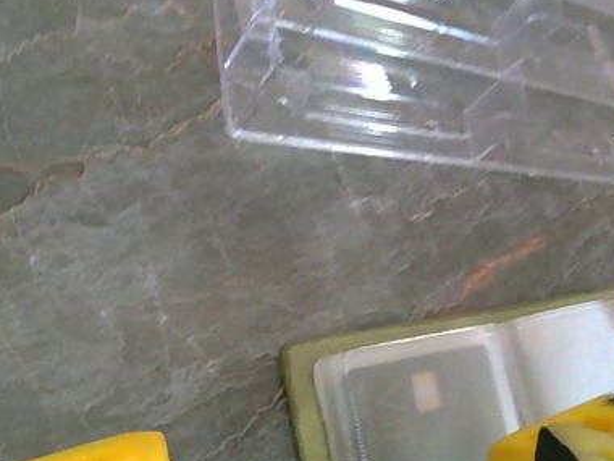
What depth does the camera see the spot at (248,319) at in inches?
6.9
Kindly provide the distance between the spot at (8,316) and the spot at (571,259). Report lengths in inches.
8.1
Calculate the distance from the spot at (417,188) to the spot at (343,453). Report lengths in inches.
3.7
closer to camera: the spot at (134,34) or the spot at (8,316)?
spot at (8,316)
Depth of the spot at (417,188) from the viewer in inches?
8.8
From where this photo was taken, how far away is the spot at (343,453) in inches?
6.8
